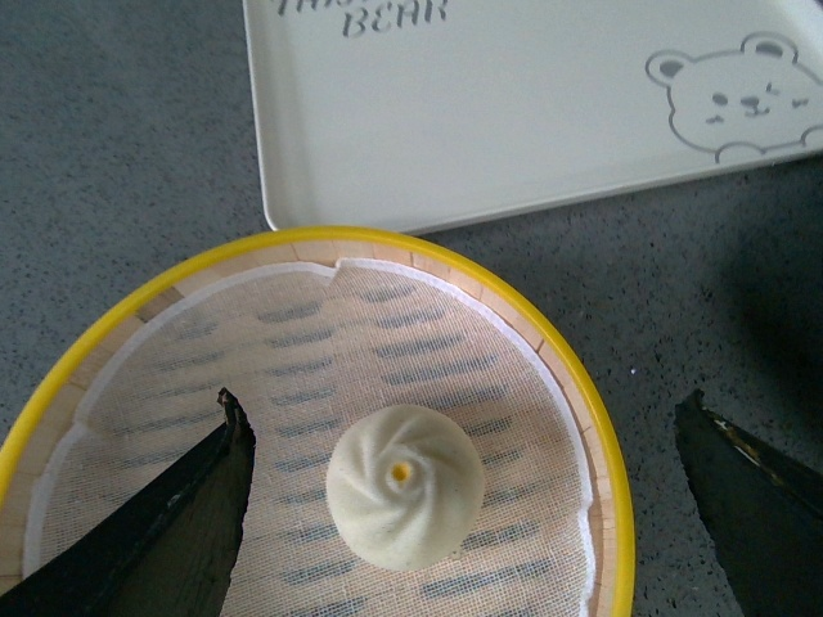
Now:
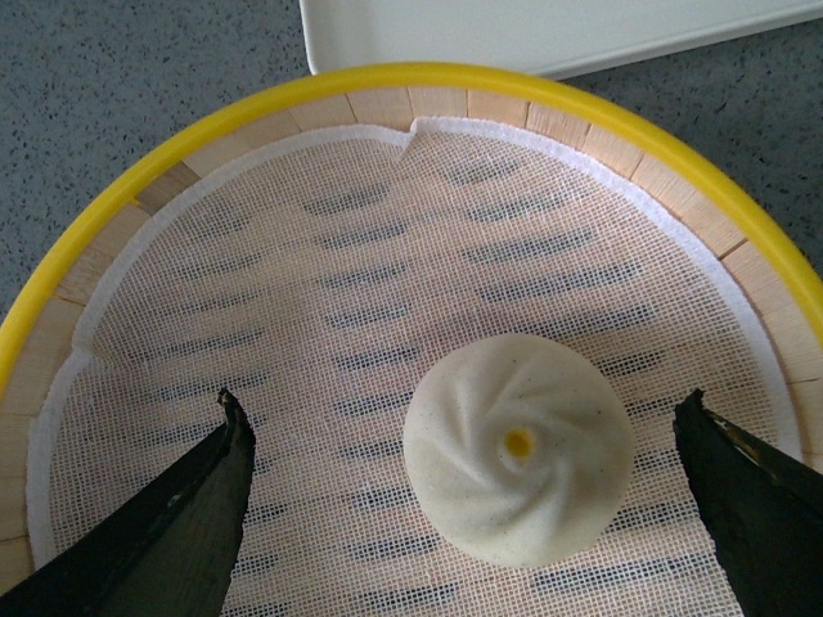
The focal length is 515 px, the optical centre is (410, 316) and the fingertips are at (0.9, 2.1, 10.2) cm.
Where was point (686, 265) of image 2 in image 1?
[519, 356]
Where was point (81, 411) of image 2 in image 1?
[72, 475]
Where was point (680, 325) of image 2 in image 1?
[520, 398]
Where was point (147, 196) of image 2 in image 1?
[144, 309]
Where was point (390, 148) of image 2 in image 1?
[321, 277]
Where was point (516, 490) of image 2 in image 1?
[399, 504]
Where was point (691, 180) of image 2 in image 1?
[508, 303]
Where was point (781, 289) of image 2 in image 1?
[564, 370]
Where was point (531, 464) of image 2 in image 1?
[408, 486]
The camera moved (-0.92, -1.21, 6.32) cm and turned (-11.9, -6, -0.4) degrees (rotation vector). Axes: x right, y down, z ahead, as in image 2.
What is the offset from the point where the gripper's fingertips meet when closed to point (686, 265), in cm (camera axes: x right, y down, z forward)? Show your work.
Same point in image 1: (519, 356)
Lens distortion: small
With the camera's turn undone = (519, 356) rotated by (11.9, 6, 0.4) degrees = (578, 249)
Parallax in x = 578 - 686 = -108 px
Pixels from centre = 578 - 410 = 168 px
Depth = (focal length × move right - pixels from centre × move ahead) / parallax = (515 × (-0.92) - 168 × 6.32) / (-108) = (-473.8 - 1061.76) / (-108) = -1535.56 / (-108) = 14.2 cm
Right of the camera = (x - centre x) × depth / focal length = (686 - 410) × 14.2 / 515 = 7.6 cm
Down from the camera = (y - centre y) × depth / focal length = (265 - 316) × 14.2 / 515 = -1.4 cm
From the fingertips = (right, down, depth) - fingertips = (7.6, -1.4, 14.2) - (0.9, 2.1, 10.2) = (6.7, -3.5, 4.0) cm
Between the fingers? no
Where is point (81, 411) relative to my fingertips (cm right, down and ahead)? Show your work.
Same point in image 1: (72, 475)
Lens distortion: small
With the camera's turn undone = (72, 475) rotated by (11.9, 6, 0.4) degrees = (155, 356)
Parallax in x = 155 - 81 = 74 px
Pixels from centre = 155 - 410 = -255 px
Depth = (focal length × move right - pixels from centre × move ahead) / parallax = (515 × (-0.92) - (-255) × 6.32) / 74 = (-473.8 - (-1611.6)) / 74 = 1137.8 / 74 = 15.4 cm
Right of the camera = (x - centre x) × depth / focal length = (81 - 410) × 15.4 / 515 = -9.8 cm
Down from the camera = (y - centre y) × depth / focal length = (411 - 316) × 15.4 / 515 = 2.8 cm
From the fingertips = (right, down, depth) - fingertips = (-9.8, 2.8, 15.4) - (0.9, 2.1, 10.2) = (-10.7, 0.7, 5.2) cm
Between the fingers? no
